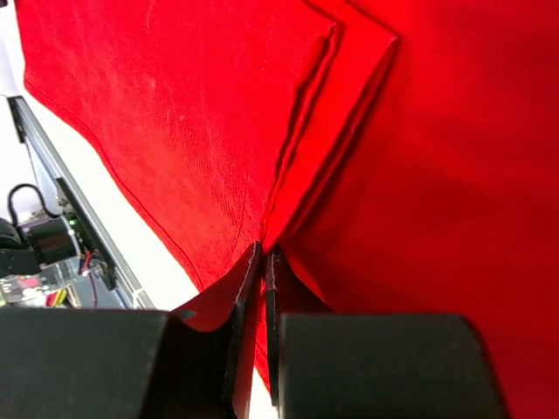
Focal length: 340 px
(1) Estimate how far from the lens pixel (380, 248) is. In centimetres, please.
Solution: Roughly 11.1 centimetres.
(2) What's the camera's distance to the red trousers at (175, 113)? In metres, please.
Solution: The red trousers at (175, 113) sits about 0.184 metres away.
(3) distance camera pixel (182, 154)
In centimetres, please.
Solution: Pixel (182, 154) sits about 18.9 centimetres away.
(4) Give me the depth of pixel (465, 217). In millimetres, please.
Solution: Maybe 90 millimetres.
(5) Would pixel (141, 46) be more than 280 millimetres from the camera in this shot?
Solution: No
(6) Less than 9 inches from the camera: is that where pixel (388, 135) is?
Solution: Yes
